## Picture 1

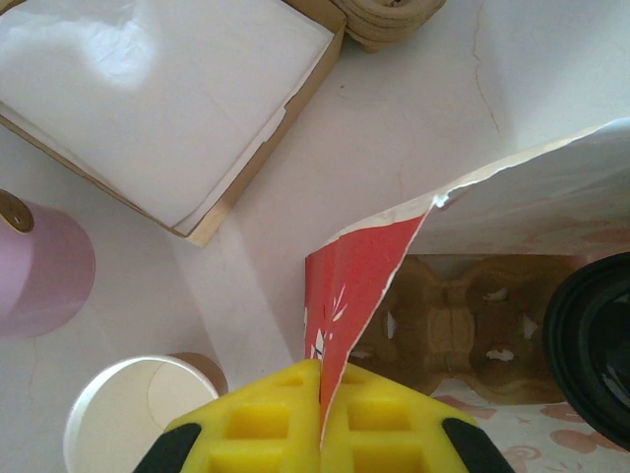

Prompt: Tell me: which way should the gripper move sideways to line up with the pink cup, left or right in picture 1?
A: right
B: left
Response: B

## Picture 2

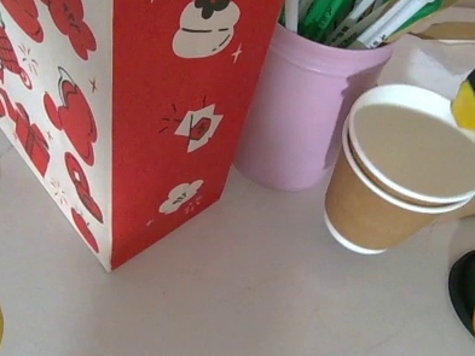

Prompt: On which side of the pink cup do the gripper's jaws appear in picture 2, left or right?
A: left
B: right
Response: A

